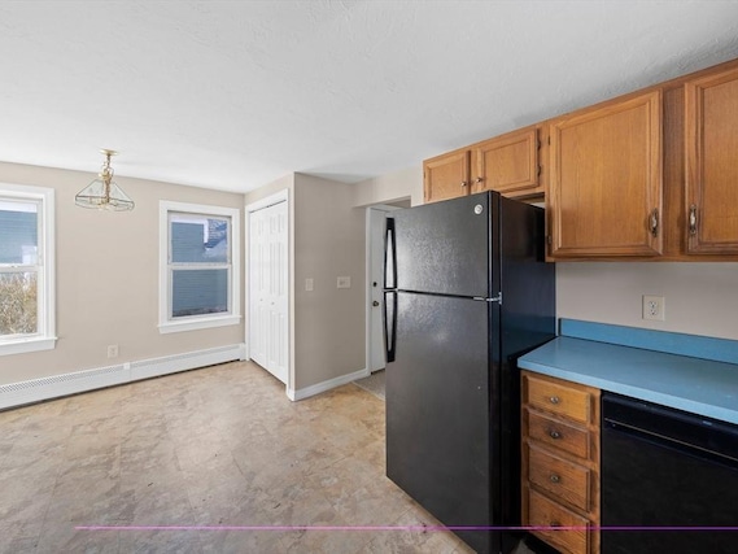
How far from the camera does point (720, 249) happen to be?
3.86 feet

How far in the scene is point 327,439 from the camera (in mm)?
2513

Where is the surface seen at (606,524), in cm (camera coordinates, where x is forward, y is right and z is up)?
(123, 98, -102)

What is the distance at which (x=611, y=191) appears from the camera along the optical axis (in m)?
1.45

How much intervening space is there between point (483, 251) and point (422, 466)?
4.03 ft

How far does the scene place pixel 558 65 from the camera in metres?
1.35

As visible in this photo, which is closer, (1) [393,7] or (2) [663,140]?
(1) [393,7]

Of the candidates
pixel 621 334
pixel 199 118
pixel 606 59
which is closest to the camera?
pixel 606 59

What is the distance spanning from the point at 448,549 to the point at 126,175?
4.35 metres

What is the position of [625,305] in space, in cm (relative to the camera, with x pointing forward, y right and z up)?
(171, 148, -16)

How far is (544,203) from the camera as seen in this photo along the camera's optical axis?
184 centimetres

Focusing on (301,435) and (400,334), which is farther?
(301,435)

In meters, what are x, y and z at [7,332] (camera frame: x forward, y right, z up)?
(3.19, -3.42, -0.53)

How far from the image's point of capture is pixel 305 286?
3.28 metres

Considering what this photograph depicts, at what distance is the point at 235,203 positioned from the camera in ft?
14.1

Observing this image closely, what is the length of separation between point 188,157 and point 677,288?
3605 mm

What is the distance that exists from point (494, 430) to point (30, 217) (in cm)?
446

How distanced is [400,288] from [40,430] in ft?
10.6

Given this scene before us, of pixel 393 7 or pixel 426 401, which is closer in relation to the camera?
pixel 393 7

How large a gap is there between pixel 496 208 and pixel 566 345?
95 cm

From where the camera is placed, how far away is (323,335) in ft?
11.2

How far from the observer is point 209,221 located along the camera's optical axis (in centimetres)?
423

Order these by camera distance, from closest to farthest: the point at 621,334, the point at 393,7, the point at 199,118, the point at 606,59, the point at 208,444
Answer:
1. the point at 393,7
2. the point at 606,59
3. the point at 621,334
4. the point at 199,118
5. the point at 208,444
